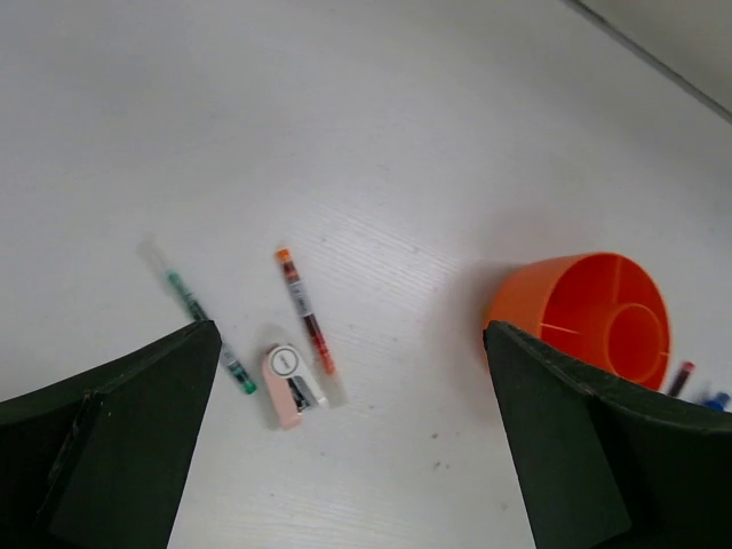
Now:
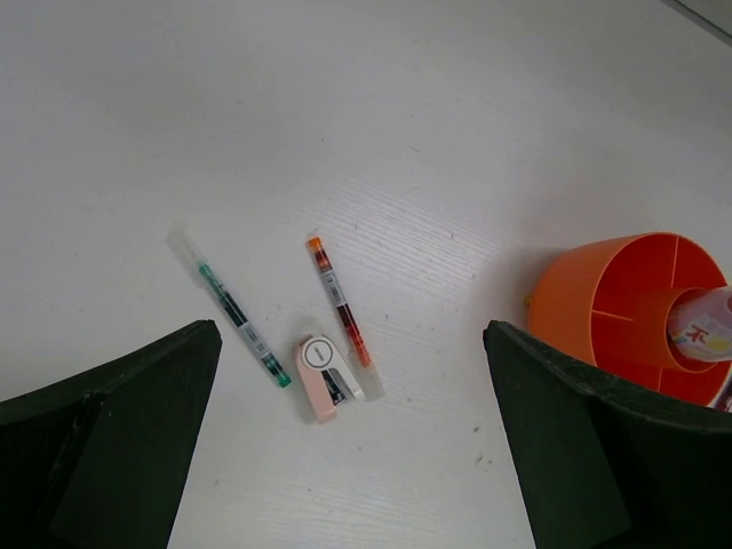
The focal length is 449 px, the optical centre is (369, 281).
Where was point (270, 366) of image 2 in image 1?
[236, 373]
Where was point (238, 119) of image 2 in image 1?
[211, 132]
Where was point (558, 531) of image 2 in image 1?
on the gripper
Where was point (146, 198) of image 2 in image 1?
[117, 207]
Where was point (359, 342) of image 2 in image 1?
[324, 351]
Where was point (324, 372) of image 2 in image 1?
[289, 379]
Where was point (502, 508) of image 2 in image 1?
[458, 511]
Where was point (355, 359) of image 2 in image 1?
[319, 367]
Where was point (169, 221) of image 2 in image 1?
[139, 230]
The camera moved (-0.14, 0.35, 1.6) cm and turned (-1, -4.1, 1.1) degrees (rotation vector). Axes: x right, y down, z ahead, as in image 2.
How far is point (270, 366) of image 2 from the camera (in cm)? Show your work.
Match in image 1: (236, 373)
Lens distortion: small
Without the rotation = (236, 373) rotated by (1, 4.1, -1.1) degrees = (272, 365)
Parallax in x = 272 - 270 = 2 px, too small to triangulate
Depth by eye ~ 34.2 cm
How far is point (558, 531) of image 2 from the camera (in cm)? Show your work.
Match in image 1: it moves with the camera, so can't triangulate
Depth by eye ~ 9.6 cm
